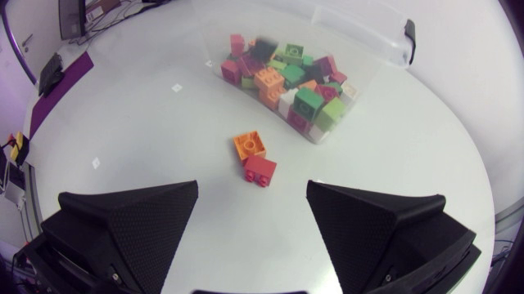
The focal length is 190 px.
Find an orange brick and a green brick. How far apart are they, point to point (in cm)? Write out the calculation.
Orange brick: at (268, 77), depth ≈ 21.0 cm
Green brick: at (308, 102), depth ≈ 19.5 cm
Gap across the image ≈ 5.3 cm
Depth gap = 21.0 − 19.5 = 1.5 cm
Straight-line distance = √(gap across the image² + depth gap²) = √(5.3² + 1.5²) = 5.5 cm
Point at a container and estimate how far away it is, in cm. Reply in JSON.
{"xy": [341, 37], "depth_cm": 10.5}
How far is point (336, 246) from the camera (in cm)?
6.9
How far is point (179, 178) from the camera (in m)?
0.222
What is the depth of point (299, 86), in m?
0.187
